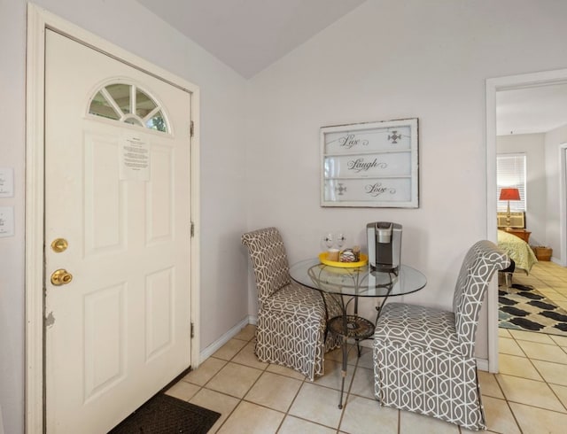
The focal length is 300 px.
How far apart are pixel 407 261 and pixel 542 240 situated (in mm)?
4984

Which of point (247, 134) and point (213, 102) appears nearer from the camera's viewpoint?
point (213, 102)

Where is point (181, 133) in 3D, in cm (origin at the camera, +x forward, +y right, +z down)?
(207, -70, -57)

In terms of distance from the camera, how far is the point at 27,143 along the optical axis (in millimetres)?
1274

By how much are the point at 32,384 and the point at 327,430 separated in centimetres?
143

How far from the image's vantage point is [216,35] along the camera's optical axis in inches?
88.5

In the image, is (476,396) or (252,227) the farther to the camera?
(252,227)

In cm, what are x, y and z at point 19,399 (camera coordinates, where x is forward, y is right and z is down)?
(128, -111, 77)

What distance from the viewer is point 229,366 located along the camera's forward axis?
2281 millimetres

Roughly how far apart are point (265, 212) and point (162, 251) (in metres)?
1.14

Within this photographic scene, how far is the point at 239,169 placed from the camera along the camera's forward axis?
2.81m

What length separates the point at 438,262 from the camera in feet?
7.61

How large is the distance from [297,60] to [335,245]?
1.68m

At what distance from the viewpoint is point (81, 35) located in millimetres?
1447

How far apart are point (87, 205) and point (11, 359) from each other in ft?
2.33

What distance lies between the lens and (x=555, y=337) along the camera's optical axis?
2643mm

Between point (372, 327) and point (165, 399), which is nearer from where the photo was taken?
point (165, 399)

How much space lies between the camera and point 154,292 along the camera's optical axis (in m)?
1.92

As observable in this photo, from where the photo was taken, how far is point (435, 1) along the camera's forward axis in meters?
2.27

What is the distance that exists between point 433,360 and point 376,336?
325 mm

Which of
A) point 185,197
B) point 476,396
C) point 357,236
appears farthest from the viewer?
point 357,236

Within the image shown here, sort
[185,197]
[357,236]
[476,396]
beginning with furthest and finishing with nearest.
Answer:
[357,236], [185,197], [476,396]

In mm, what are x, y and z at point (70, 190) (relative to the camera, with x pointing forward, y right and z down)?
(1438, -1005, -123)
